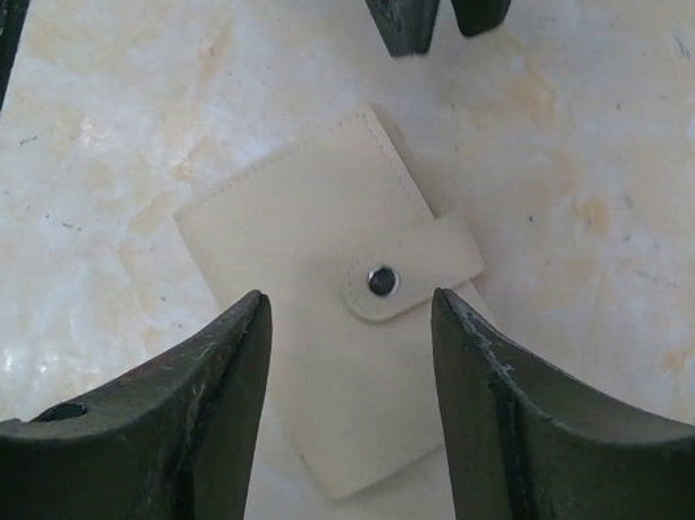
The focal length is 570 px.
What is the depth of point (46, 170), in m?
0.19
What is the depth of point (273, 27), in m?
0.20
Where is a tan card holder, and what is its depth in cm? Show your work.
Pixel: (321, 217)
Edges: (275, 153), (440, 442)
Span in pixels = sqrt((440 - 275)^2 + (442 - 153)^2) = 333 px
Physical span: about 10.9 cm
Depth = focal length * physical span / span in pixels = 570 * 10.9 / 333 = 18.7 cm
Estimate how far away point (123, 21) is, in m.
0.20
